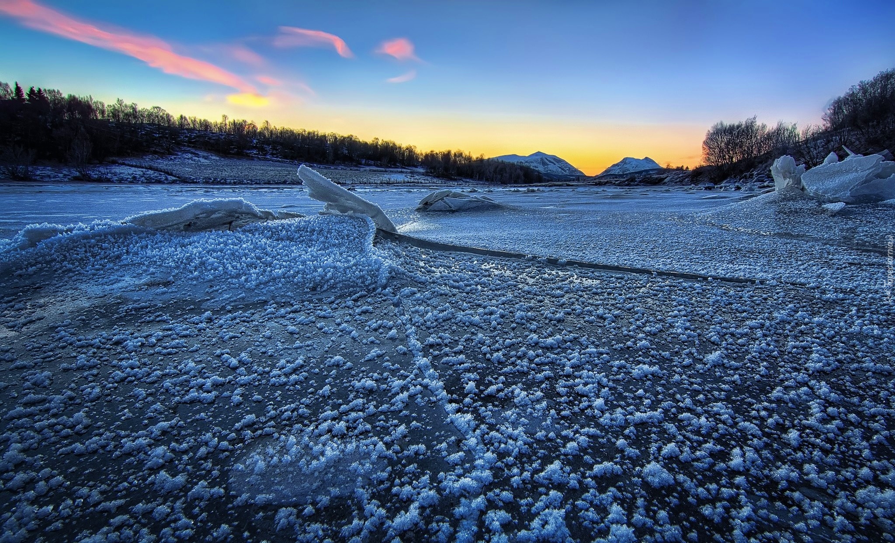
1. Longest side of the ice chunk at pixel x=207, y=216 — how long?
1.20 metres
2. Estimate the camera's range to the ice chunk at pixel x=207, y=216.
3.05 metres
